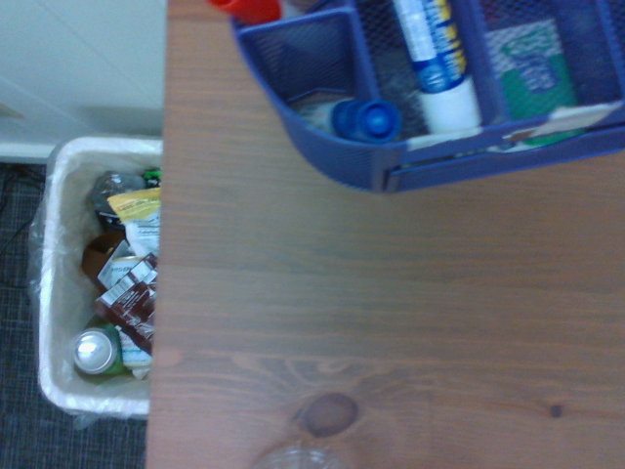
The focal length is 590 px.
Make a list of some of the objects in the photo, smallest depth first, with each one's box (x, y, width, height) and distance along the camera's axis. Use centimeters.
glue stick: [394, 0, 86, 133], 22.8 cm
blue mesh desk organizer: [232, 0, 393, 192], 28.6 cm
white trash bin: [29, 138, 133, 280], 70.1 cm
brown snack wrapper: [95, 254, 62, 101], 72.4 cm

